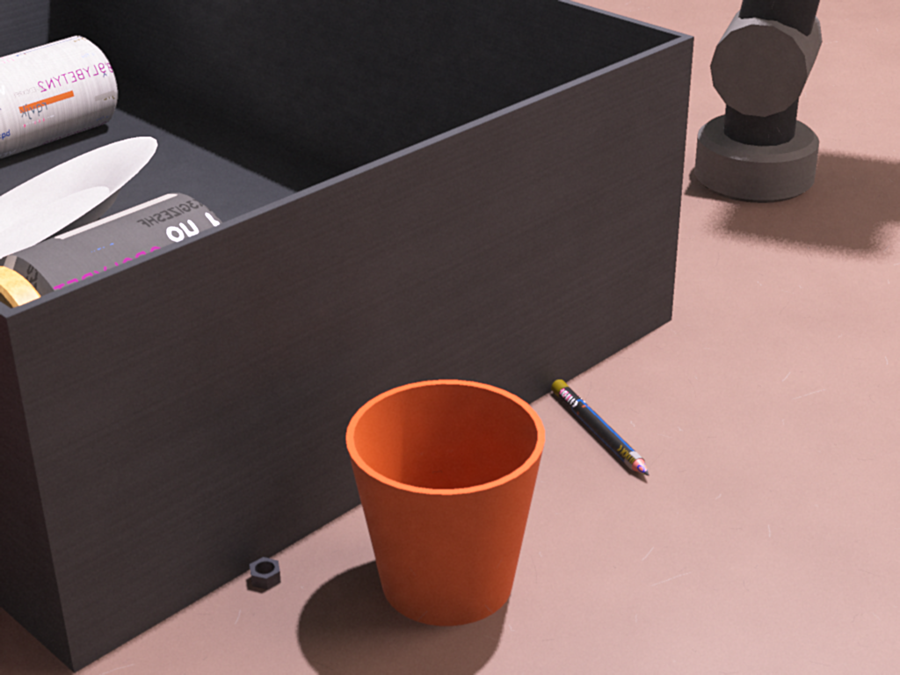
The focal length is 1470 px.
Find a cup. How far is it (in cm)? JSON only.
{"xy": [446, 531], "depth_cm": 59.1}
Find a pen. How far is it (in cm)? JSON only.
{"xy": [599, 427], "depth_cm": 74.3}
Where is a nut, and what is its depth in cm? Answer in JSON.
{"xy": [264, 568], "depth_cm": 65.8}
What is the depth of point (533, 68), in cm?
84.5
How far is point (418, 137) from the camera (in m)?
0.941
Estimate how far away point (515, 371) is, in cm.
75.4
